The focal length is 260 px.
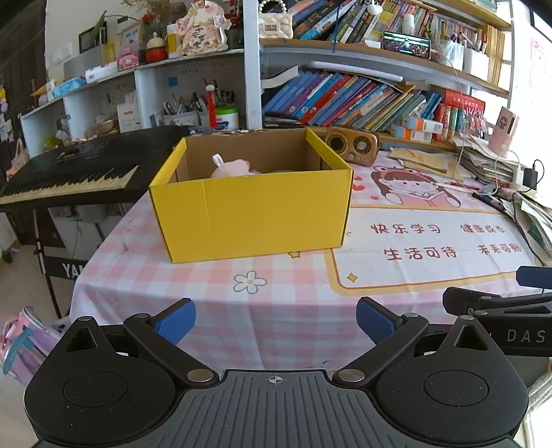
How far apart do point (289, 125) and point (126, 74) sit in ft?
2.124

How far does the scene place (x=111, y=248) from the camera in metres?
0.359

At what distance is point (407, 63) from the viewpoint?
648 mm

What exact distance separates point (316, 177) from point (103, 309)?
1.179ft

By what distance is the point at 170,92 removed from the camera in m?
0.894

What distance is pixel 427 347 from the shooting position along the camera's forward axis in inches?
3.17

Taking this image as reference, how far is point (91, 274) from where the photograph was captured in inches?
12.22

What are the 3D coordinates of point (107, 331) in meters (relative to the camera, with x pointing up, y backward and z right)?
(-0.036, -0.080, -0.067)

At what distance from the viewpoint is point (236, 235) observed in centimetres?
31.9

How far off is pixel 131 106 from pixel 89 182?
1.301 ft

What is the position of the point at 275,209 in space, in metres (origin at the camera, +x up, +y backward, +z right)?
(0.034, -0.304, -0.002)

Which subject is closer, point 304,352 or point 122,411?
point 122,411

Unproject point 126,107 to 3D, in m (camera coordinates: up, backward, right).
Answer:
(0.500, -0.764, -0.576)

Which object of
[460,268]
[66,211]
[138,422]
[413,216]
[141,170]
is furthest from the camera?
[66,211]

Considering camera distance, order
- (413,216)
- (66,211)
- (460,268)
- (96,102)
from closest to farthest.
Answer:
(460,268), (413,216), (96,102), (66,211)

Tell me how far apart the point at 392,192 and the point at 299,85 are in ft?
1.571

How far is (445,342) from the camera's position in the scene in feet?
0.219

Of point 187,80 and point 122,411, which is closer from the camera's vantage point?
point 122,411

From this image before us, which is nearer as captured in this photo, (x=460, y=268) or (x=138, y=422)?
(x=138, y=422)

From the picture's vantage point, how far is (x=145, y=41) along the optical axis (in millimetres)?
602

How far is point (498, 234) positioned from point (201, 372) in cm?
57.5

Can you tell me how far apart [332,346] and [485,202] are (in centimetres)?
53.5

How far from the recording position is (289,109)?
76.5 cm
